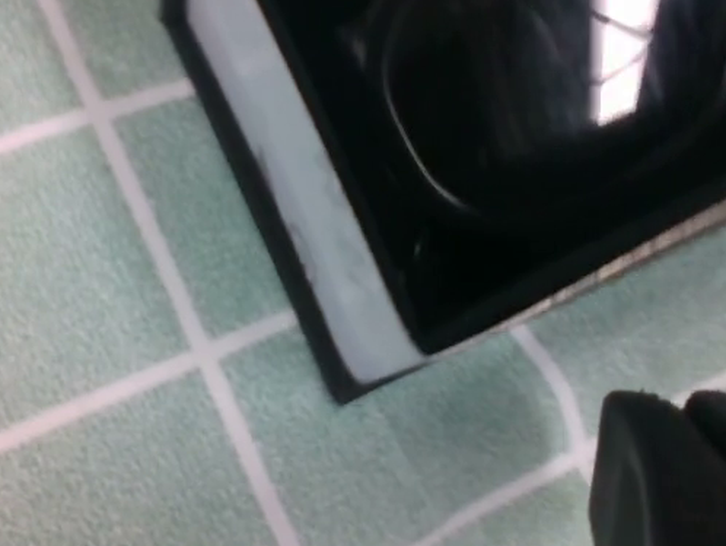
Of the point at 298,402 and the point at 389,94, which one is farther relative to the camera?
the point at 298,402

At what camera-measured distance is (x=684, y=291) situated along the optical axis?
0.149 meters

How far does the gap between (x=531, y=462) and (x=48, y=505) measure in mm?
70

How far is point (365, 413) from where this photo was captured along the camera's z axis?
0.433ft

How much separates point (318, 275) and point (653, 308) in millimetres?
58

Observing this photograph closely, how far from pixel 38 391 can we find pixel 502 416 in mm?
68

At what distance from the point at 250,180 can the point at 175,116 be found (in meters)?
0.016

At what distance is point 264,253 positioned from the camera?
5.30 inches

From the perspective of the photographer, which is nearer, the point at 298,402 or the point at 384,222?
the point at 384,222

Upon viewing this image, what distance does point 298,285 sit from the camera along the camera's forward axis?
13.2 centimetres

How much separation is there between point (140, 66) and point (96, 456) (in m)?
0.059

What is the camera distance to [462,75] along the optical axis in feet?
0.353

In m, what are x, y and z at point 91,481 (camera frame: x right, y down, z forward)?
(-0.038, 0.029, 0.122)

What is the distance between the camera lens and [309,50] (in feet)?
0.341

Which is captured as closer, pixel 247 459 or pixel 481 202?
pixel 481 202

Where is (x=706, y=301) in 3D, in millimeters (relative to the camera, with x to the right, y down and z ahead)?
(57, 5, 149)

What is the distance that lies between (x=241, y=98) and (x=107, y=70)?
0.025m

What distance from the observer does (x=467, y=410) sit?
13.6 cm

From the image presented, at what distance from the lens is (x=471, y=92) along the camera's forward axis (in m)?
0.107

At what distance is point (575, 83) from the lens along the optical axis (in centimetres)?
11.1

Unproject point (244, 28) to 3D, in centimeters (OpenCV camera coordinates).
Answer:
(-1.5, -3.1, 11.2)
